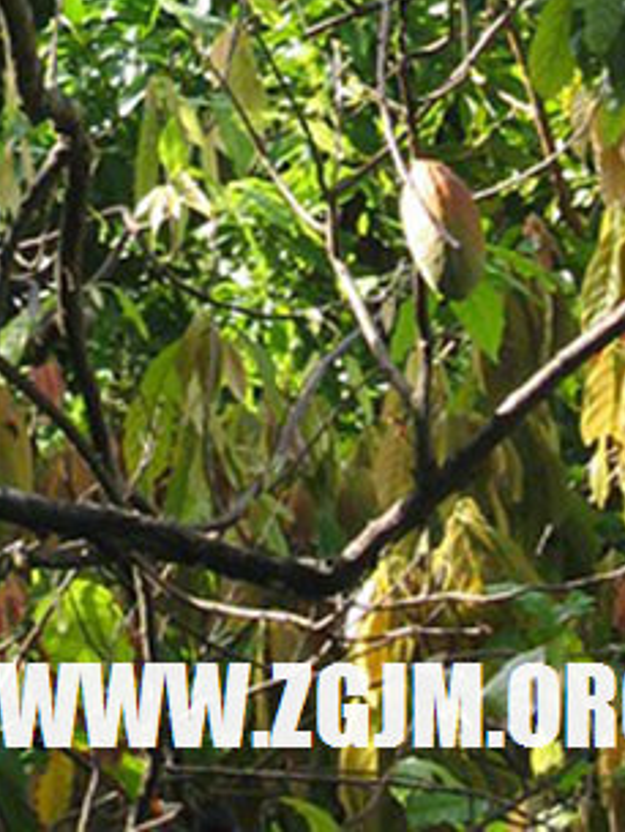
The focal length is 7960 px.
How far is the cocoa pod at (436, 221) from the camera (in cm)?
819.9
